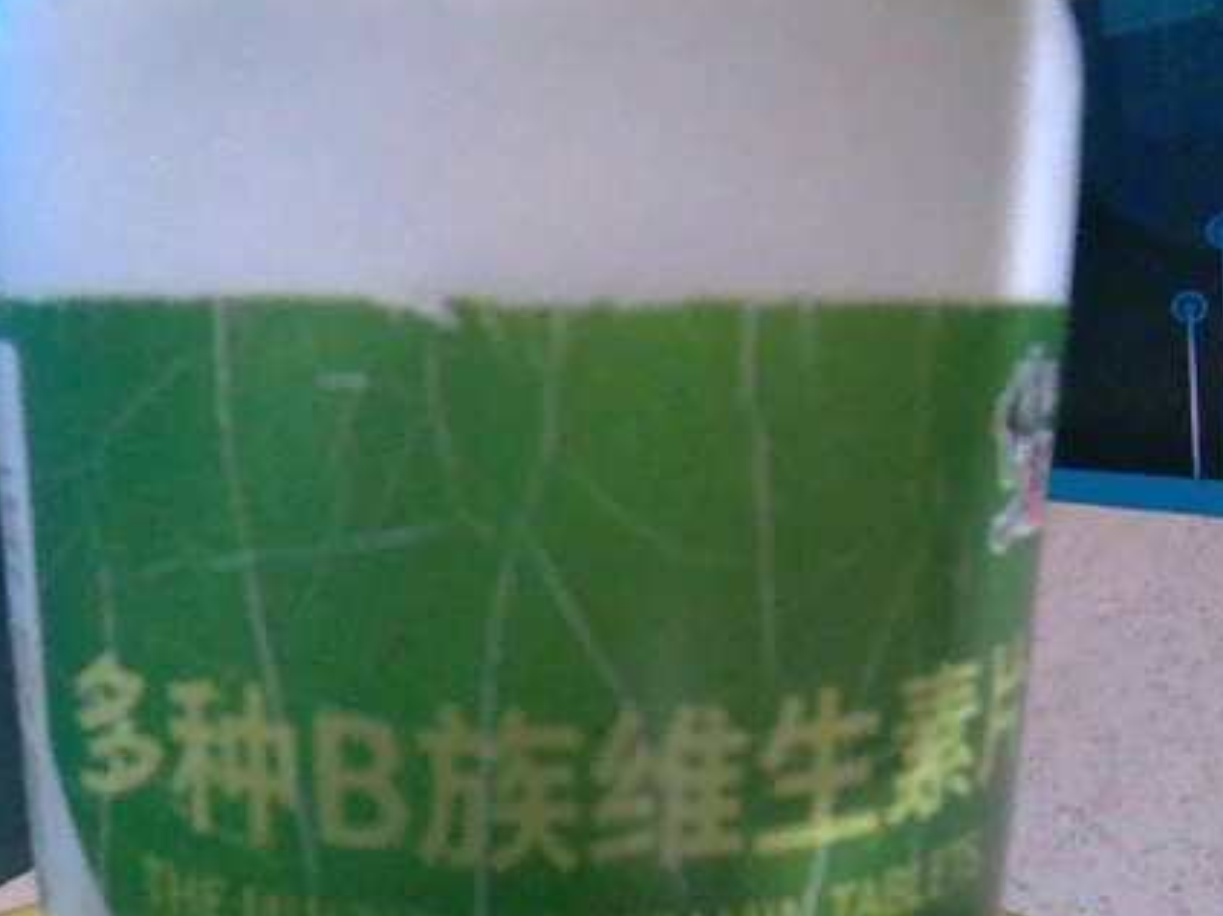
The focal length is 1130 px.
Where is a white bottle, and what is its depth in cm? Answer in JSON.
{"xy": [527, 556], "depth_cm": 4.5}
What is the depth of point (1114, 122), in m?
0.579
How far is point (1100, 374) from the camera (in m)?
0.637
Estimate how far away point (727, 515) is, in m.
0.045
